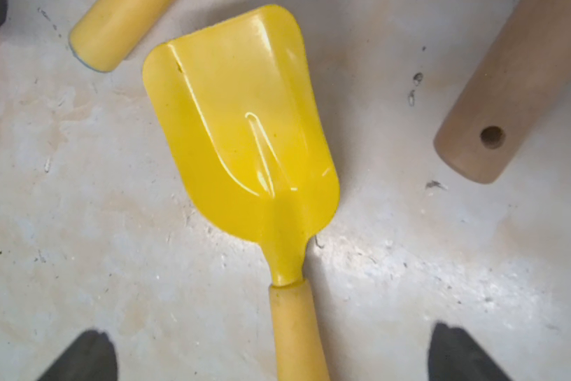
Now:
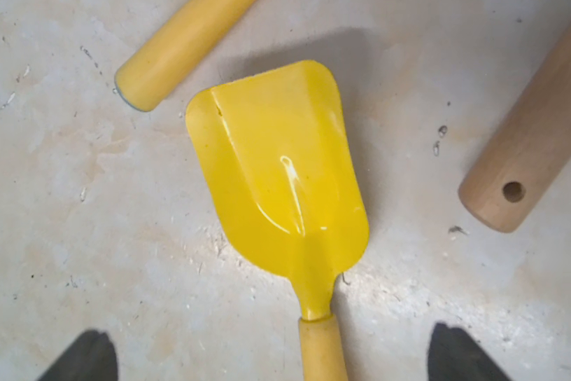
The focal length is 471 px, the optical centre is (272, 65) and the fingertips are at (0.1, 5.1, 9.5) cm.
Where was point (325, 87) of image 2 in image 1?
[290, 35]
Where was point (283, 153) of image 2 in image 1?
[248, 109]
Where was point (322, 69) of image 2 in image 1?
[286, 15]
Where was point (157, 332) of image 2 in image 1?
[127, 305]
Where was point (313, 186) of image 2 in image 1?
[281, 144]
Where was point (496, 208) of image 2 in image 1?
[473, 156]
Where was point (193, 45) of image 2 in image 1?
out of view
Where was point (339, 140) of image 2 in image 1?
[306, 93]
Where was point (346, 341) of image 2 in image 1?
[320, 307]
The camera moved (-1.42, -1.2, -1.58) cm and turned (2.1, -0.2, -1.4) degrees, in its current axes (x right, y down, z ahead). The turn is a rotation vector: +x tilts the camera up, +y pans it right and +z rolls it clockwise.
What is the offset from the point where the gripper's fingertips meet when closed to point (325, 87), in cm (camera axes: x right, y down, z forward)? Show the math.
Same point in image 1: (290, 35)
Lens distortion: small, but non-square pixels can throw off triangulation
Estimated depth ≈ 18.3 cm
Right of the camera = (x - centre x) * depth / focal length = (325 - 272) * 18.3 / 471 = 2.1 cm
Down from the camera = (y - centre y) * depth / focal length = (87 - 65) * 18.3 / 471 = 0.9 cm
From the fingertips = (right, down, depth) - fingertips = (2.1, 0.9, 18.3) - (0.1, 5.1, 9.5) = (2.0, -4.2, 8.8) cm
Is that point where the fingertips would close? no
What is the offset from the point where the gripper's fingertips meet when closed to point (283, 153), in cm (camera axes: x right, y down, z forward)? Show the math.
Same point in image 1: (248, 109)
Lens distortion: small
With the camera's turn undone = (248, 109) rotated by (-2.1, 0.2, 1.4) degrees = (248, 126)
Parallax in x = 248 - 283 = -35 px
Pixels from centre = 248 - 272 = -24 px
Depth = (focal length * move right - pixels from centre * move ahead) / parallax = (471 * (-1.42) - (-24) * (-1.58)) / (-35) = (-668.82 - 37.92) / (-35) = -706.74 / (-35) = 20.2 cm
Right of the camera ≈ 0.5 cm
Down from the camera ≈ 3.5 cm
From the fingertips = (right, down, depth) - fingertips = (0.5, 3.5, 20.2) - (0.1, 5.1, 9.5) = (0.4, -1.6, 10.7) cm
Is that point where the fingertips would close? no
